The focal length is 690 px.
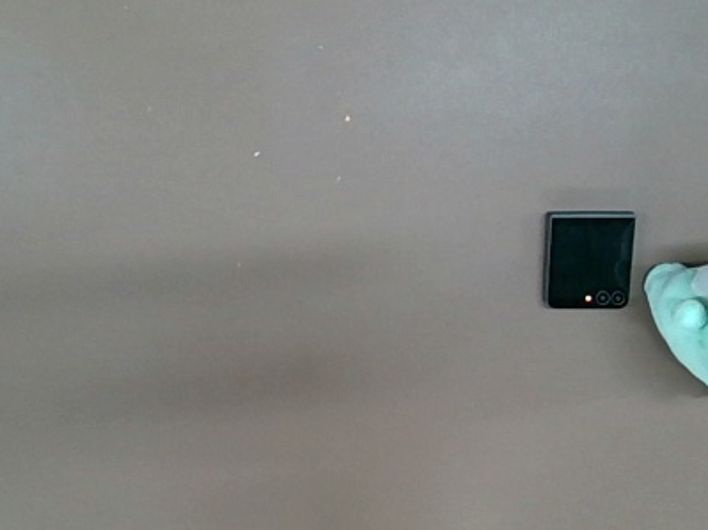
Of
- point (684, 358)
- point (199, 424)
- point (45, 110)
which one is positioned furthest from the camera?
point (199, 424)

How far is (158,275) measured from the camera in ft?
2.03

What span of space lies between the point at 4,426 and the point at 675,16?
698 mm

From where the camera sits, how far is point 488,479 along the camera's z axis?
24.82 inches

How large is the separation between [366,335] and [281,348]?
7.8 cm

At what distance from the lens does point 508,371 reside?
61.2 cm

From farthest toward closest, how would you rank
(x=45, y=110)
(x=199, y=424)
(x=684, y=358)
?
1. (x=199, y=424)
2. (x=45, y=110)
3. (x=684, y=358)

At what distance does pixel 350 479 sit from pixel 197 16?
431 millimetres

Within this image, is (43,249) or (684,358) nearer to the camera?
(684,358)

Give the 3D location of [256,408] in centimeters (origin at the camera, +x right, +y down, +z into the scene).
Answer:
(-9.0, 13.4, 63.4)

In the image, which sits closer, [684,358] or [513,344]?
[684,358]

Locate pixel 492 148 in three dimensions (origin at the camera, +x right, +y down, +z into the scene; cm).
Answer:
(11.6, -9.8, 58.1)

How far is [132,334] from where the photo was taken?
631mm

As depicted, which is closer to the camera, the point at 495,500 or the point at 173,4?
the point at 173,4

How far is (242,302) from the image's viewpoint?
0.62 m

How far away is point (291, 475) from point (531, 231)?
1.039ft

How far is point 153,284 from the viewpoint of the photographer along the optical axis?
24.46 inches

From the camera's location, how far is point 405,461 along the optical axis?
2.077ft

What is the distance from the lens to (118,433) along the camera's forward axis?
64.9cm

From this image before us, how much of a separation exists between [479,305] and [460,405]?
9.5cm

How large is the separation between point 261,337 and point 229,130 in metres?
0.18

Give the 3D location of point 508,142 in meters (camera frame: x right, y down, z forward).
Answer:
(0.130, -0.102, 0.579)

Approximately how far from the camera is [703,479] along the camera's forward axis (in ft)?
2.02
